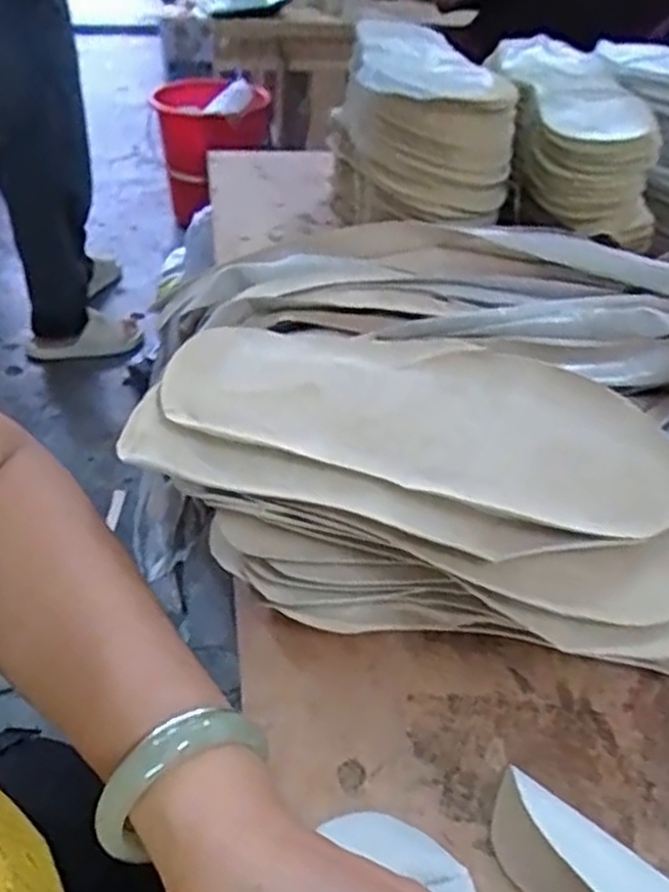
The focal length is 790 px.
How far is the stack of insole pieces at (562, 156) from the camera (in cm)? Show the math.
Edge pixels: (546, 36), (592, 236)
Real span ~ 16.8 cm
Span in pixels = sqrt((592 - 546)**2 + (236 - 36)**2) = 205 px
Distance from the camera = focal length * real span / span in pixels = 790 * 16.8 / 205 = 64.7 cm
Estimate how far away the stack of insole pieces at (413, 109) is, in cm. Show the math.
Edge pixels: (424, 26), (424, 220)
Real span ~ 16.4 cm
Span in pixels = 220 - 26 = 194 px
Distance from the camera = focal length * real span / span in pixels = 790 * 16.4 / 194 = 66.8 cm
